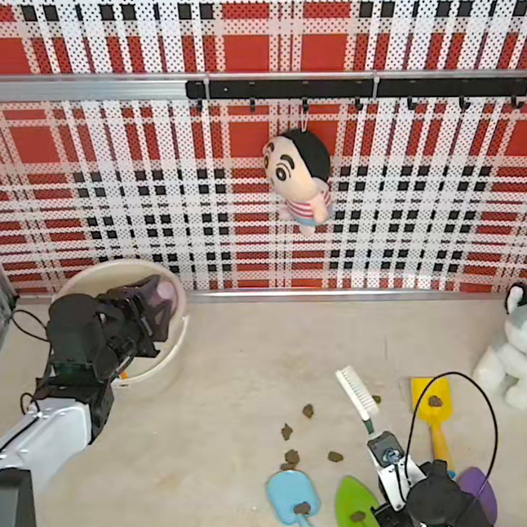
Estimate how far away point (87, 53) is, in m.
0.890
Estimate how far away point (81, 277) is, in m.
1.019
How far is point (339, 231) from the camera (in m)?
1.184
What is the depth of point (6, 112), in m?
0.961
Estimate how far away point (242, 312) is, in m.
1.267
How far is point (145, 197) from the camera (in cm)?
110.9
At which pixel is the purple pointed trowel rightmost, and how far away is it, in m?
(474, 481), 0.967 m
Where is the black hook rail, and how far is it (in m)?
(250, 89), 0.899 m
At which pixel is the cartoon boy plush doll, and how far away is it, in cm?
(297, 166), 92.1 cm
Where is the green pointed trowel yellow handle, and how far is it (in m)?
(355, 512), 0.935 m
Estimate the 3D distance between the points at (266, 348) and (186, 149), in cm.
39.1
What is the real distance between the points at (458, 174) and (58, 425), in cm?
82.4
